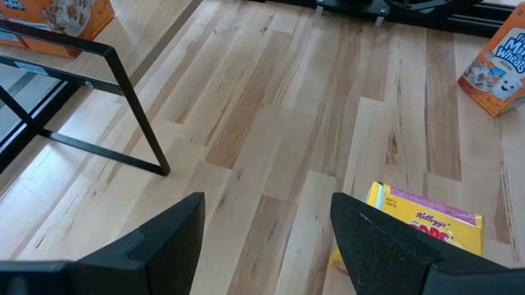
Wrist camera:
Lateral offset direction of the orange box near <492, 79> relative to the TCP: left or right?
Right.
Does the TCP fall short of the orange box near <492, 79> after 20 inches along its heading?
No.
